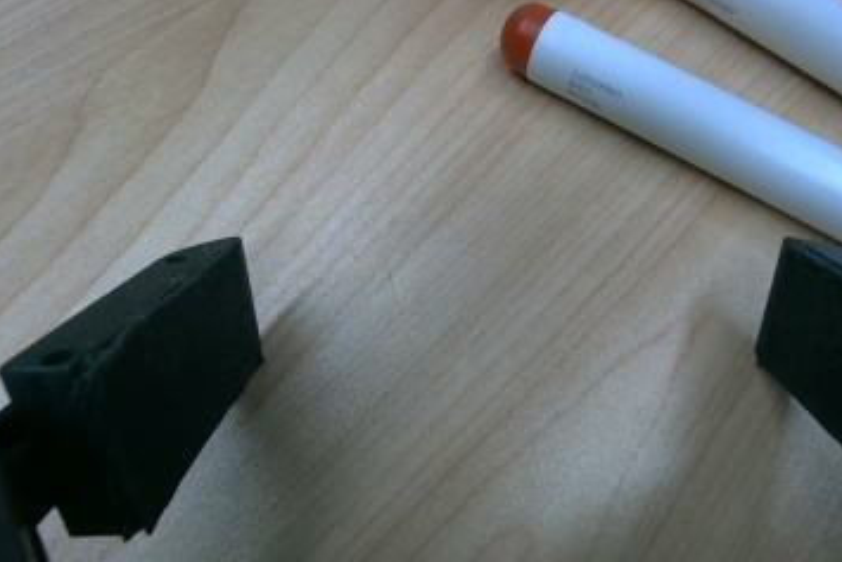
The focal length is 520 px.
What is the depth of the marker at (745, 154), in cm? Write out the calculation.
Actual size: about 1.4 cm
Edge pixels: (733, 182), (765, 113)
Size in the image = sqrt((765 - 733)^2 + (182 - 113)^2) = 76 px
Depth = focal length * actual size / size in the image = 520 * 1.4 / 76 = 9.6 cm
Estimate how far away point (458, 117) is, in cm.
11.3
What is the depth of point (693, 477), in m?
0.087
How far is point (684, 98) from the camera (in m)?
0.099
